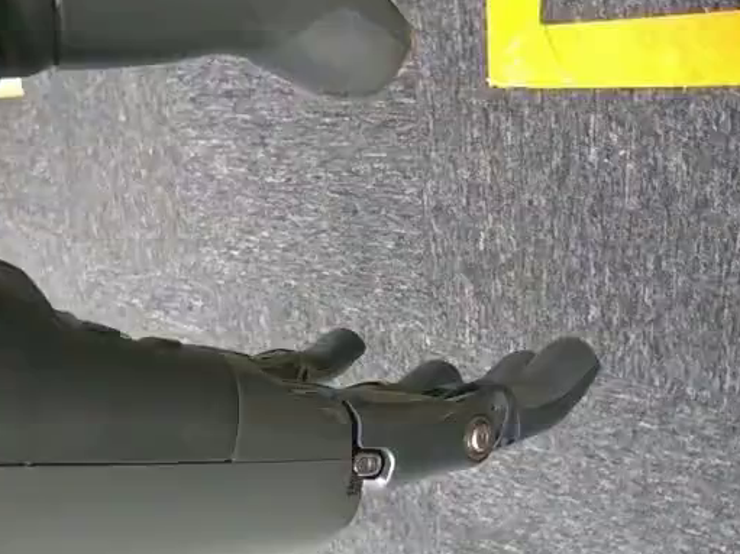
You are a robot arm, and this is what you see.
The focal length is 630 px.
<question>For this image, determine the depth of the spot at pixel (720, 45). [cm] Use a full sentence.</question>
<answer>Along the camera's viewing axis, the spot at pixel (720, 45) is 47.1 cm out.</answer>
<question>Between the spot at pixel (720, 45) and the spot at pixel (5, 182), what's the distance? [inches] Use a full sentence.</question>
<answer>A straight line from the spot at pixel (720, 45) to the spot at pixel (5, 182) would be 58.6 in long.</answer>
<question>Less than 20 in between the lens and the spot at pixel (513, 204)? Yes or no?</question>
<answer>no</answer>
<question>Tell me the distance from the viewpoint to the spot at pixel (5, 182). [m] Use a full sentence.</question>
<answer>Measured from the camera, the spot at pixel (5, 182) is 1.481 m away.</answer>
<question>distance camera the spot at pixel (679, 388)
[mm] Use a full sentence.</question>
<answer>The spot at pixel (679, 388) sits 582 mm from the camera.</answer>
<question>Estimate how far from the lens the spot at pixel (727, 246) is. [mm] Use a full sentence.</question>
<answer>From where the picture was taken, the spot at pixel (727, 246) is about 513 mm away.</answer>
